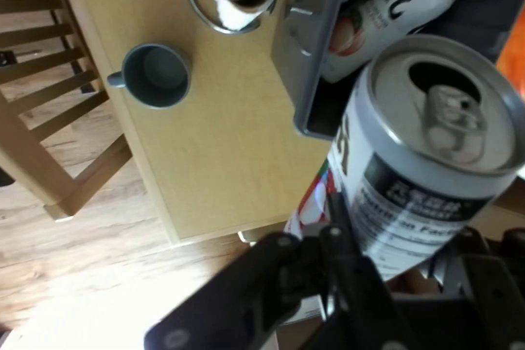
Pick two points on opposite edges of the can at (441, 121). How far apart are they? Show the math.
Real size ≈ 6.7 cm
Edges: (347, 206), (498, 72)
Apparent size = √((498 − 347)² + (206 − 72)²) = 202 px
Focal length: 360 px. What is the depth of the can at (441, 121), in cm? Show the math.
Distance from the camera = focal length × real size / apparent size = 360 × 6.7 / 202 = 11.9 cm
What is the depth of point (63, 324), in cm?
186.6
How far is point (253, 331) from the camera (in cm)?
9.7
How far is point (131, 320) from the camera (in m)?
1.939
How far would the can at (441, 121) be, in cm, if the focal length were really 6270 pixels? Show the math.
Distance from the camera = focal length × real size / apparent size = 6270 × 6.7 / 202 = 208.0 cm
